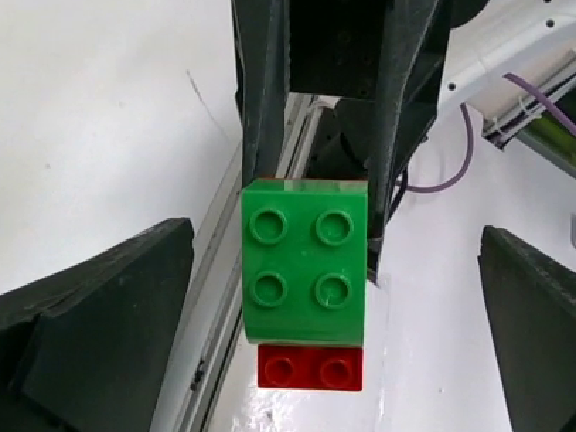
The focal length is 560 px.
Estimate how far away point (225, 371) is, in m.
0.452
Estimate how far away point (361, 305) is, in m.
0.141
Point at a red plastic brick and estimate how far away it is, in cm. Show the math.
Location: (285, 366)
Opposite edges: (257, 366), (362, 369)
Apparent span = √((362 − 257)² + (369 − 366)²) = 105 px
Physical span ≈ 3.1 cm
Depth = focal length × physical span / apparent span = 560 × 3.1 / 105 = 16.5 cm
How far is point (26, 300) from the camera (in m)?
0.089
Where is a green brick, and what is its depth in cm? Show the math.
Location: (303, 225)
Opposite edges: (242, 263), (365, 263)
Apparent span = 365 − 242 = 123 px
Physical span ≈ 3.1 cm
Depth = focal length × physical span / apparent span = 560 × 3.1 / 123 = 14.1 cm
